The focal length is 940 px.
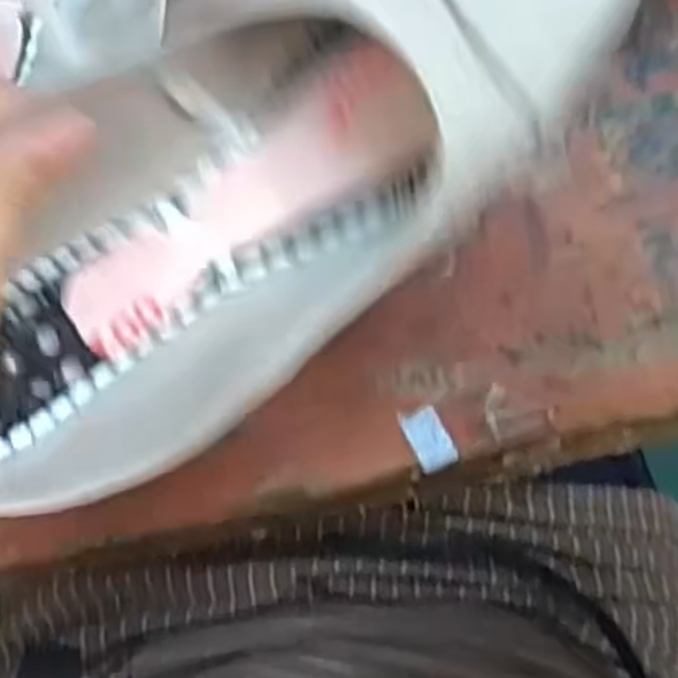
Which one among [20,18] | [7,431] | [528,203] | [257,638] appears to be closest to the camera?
[7,431]

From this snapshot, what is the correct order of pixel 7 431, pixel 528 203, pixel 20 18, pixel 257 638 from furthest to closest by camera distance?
pixel 257 638
pixel 528 203
pixel 20 18
pixel 7 431

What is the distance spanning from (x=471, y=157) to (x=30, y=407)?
0.482 ft

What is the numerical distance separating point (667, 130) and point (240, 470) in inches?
8.87

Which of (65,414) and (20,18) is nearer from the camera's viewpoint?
(65,414)

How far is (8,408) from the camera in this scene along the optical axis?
273 millimetres

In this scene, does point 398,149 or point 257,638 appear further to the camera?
point 257,638

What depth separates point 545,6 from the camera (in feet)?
0.821

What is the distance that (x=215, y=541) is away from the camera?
1.485ft

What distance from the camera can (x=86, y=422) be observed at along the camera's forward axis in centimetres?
27.8

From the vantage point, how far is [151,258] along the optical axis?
0.903ft

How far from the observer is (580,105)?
39.1 centimetres

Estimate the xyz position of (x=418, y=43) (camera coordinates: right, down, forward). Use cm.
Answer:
(2.1, -7.9, 24.6)

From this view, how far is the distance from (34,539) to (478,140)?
0.794 feet

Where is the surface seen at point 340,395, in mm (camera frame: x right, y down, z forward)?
(0, 22, 385)

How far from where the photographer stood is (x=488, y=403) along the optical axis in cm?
38.9

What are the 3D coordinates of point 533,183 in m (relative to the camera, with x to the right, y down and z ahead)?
(0.080, -0.065, 0.389)

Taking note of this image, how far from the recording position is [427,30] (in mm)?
245

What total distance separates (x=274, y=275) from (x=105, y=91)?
8.0 cm

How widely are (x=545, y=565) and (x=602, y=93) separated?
0.218 meters

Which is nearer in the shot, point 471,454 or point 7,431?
point 7,431

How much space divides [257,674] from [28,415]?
205 millimetres

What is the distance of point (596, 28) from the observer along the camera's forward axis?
257mm
